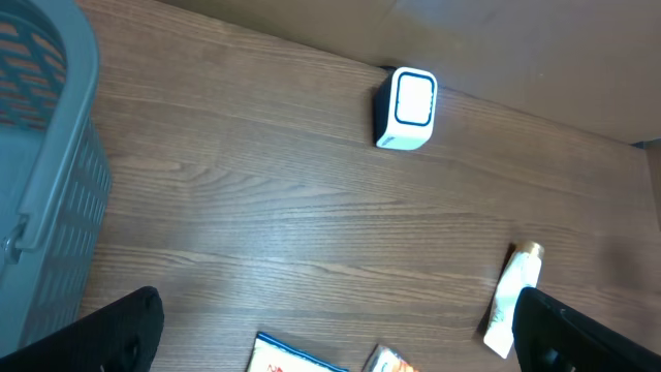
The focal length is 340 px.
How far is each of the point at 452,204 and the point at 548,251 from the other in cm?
26.9

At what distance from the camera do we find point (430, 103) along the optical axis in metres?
0.569

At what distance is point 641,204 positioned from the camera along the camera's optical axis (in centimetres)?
88.1

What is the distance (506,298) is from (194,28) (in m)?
0.720

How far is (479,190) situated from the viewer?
2.229 ft

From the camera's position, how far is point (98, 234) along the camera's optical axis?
414 millimetres

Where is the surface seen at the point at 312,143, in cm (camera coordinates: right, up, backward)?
(-3.3, 7.3, -56.2)

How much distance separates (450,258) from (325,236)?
0.250 meters

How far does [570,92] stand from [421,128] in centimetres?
38.2

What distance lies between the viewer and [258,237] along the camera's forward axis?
49.9 cm

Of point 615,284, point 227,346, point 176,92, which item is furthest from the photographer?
point 615,284

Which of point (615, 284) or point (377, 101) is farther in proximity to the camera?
point (615, 284)

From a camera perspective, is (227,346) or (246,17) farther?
(246,17)

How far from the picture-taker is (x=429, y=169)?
64.2 cm

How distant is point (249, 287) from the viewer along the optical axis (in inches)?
18.88

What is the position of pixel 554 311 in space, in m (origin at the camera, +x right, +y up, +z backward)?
(0.051, -0.029, -0.076)

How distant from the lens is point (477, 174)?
68.6cm
